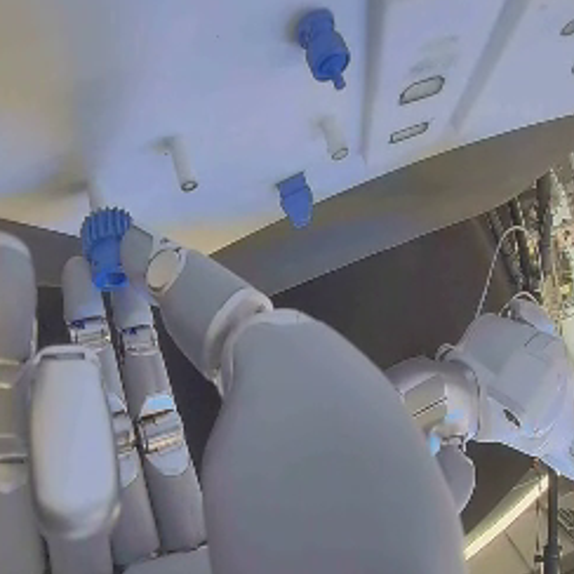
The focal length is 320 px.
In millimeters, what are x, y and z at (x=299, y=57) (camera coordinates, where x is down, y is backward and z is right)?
(-72, -117, 8)

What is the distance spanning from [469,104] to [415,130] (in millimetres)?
38

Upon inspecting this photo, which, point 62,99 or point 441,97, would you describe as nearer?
point 62,99

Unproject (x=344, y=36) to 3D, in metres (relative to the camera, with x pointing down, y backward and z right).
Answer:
(-0.078, -0.114, 0.025)

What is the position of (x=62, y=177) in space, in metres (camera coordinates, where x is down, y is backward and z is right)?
(-0.042, -0.111, -0.092)

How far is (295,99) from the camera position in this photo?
0.141 m

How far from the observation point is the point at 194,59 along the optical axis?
0.098 meters

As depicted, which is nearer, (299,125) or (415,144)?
(299,125)

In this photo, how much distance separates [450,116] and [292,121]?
10.6 centimetres

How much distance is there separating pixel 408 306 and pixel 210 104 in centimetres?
60.3

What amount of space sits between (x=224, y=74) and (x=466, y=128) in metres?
0.182

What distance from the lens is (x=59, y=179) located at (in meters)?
0.112

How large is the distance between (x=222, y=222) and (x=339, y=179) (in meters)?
0.093

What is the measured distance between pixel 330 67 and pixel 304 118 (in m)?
0.050

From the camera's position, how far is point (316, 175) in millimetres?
222

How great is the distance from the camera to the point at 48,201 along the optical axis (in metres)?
0.118

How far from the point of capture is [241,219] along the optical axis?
24.4 cm

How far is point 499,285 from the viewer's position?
0.653m

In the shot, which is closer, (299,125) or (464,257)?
(299,125)

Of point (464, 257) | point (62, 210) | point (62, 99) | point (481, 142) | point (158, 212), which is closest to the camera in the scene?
point (62, 99)

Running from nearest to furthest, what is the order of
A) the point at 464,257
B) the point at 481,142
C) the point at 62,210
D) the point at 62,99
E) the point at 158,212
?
1. the point at 62,99
2. the point at 62,210
3. the point at 158,212
4. the point at 481,142
5. the point at 464,257

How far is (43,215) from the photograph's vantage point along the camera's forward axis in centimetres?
12.4

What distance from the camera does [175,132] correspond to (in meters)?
0.127
